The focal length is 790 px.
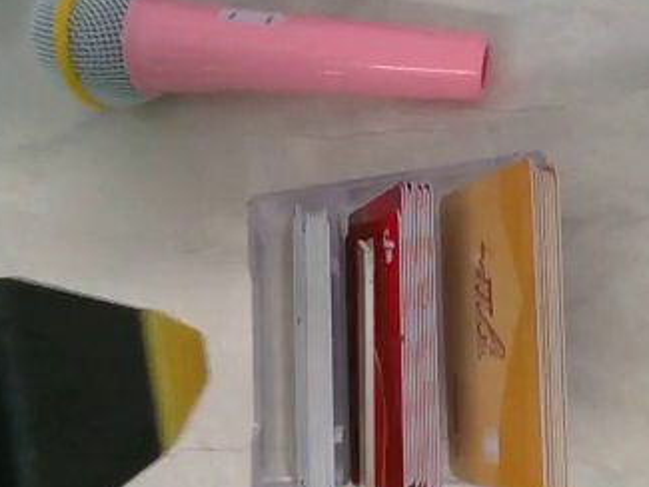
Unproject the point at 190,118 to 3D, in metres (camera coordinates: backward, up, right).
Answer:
(-0.331, 0.051, -0.055)

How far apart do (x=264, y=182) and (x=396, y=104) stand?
0.060 m

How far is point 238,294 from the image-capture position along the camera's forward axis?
31.2 cm

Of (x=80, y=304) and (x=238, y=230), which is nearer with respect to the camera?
(x=80, y=304)

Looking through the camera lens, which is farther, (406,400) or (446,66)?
(446,66)

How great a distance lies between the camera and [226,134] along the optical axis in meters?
0.323

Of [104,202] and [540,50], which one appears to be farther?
[104,202]

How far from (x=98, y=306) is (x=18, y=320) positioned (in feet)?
0.060

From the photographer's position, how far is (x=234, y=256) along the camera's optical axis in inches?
12.38

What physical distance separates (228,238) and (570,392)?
144 millimetres

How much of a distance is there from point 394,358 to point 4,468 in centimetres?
10.3

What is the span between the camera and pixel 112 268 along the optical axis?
0.339m

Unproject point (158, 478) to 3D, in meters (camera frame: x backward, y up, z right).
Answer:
(-0.318, -0.096, -0.068)

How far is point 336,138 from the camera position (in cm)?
30.3

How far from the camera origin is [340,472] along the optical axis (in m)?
0.230

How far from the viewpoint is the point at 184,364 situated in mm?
203

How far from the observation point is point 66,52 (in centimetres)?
29.9

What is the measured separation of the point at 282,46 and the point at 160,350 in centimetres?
13.5

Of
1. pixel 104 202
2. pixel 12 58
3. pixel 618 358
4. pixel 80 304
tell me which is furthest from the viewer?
pixel 12 58

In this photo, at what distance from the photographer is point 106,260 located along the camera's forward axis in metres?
0.341

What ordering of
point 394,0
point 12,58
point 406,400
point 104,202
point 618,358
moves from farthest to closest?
point 12,58
point 104,202
point 394,0
point 618,358
point 406,400

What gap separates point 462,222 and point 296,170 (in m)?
0.103

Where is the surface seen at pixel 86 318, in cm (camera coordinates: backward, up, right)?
(-17.9, -1.7, -5.4)
